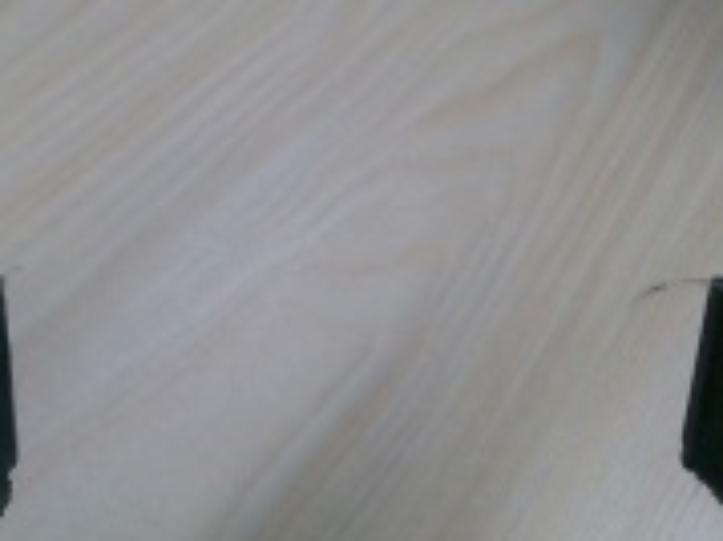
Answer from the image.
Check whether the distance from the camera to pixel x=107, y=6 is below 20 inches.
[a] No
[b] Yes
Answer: [b]
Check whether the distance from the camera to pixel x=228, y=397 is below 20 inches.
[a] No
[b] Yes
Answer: [b]
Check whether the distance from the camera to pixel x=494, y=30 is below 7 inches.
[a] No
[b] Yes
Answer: [a]
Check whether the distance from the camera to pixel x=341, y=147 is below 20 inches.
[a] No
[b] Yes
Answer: [b]
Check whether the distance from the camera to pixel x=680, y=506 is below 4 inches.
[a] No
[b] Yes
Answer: [a]
